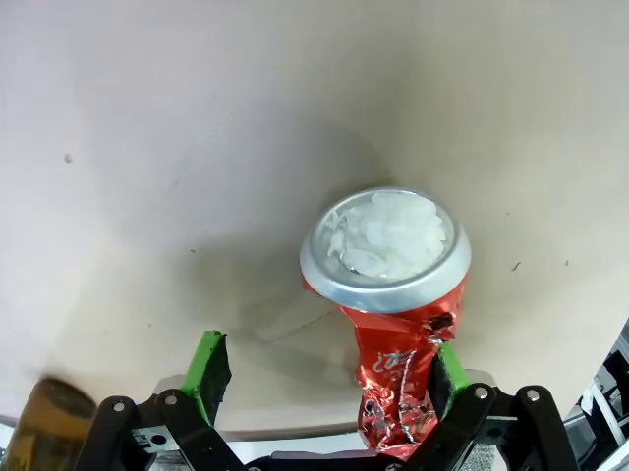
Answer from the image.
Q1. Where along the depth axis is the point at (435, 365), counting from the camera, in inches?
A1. Maybe 5 in.

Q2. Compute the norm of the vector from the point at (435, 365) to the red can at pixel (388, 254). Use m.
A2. They're about 0.05 m apart.

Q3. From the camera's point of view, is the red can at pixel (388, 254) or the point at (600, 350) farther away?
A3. The point at (600, 350) is further.

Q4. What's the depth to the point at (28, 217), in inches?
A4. It's 5 in away.

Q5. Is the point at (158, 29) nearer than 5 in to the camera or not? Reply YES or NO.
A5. YES

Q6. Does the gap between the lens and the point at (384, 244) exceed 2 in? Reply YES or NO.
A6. YES

